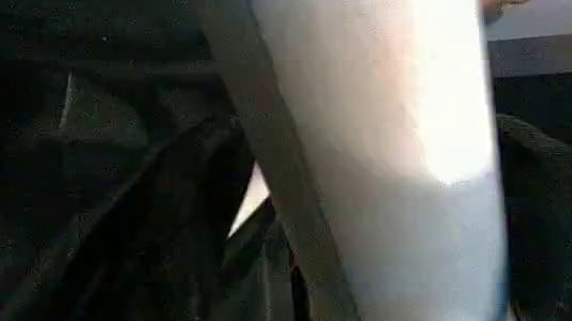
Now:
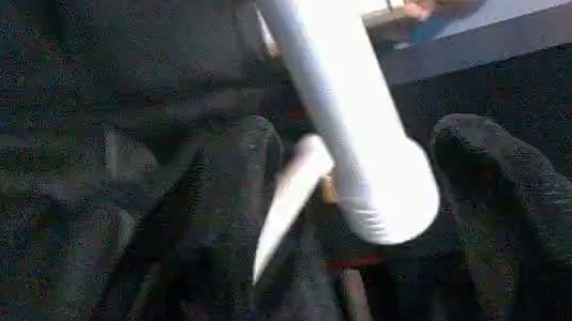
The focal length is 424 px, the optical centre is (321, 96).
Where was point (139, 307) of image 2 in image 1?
on the gripper
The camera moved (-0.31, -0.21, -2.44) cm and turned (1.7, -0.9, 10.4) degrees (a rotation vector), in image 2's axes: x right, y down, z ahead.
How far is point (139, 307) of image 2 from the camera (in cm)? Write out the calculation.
Same point in image 1: it moves with the camera, so can't triangulate
Depth ≈ 5.7 cm
